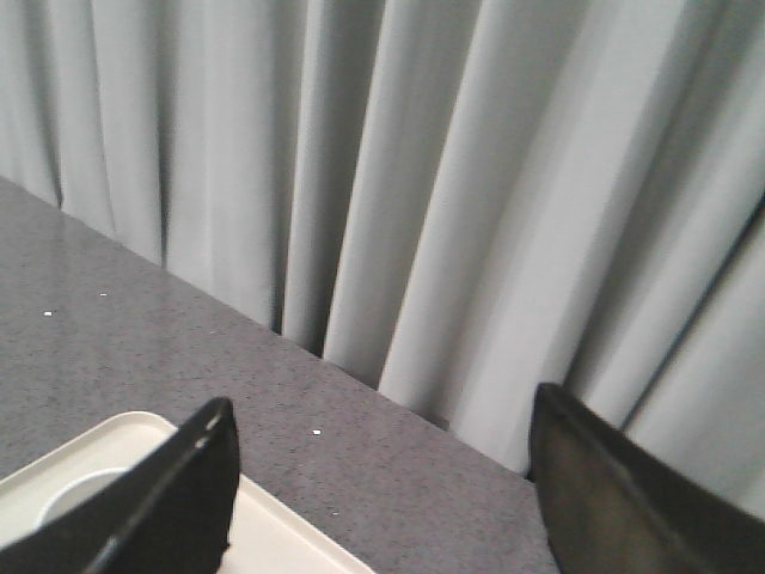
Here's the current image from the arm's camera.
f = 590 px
The arm's lateral step to align the jaws with the plate at pixel 277,542 is 89 millimeters to the left.
In gripper coordinates, the vertical delta from the gripper's pointing axis to the plate at pixel 277,542 is 309 millimeters down.
The approach-axis offset between the TCP and the plate at pixel 277,542 is 283 millimeters.
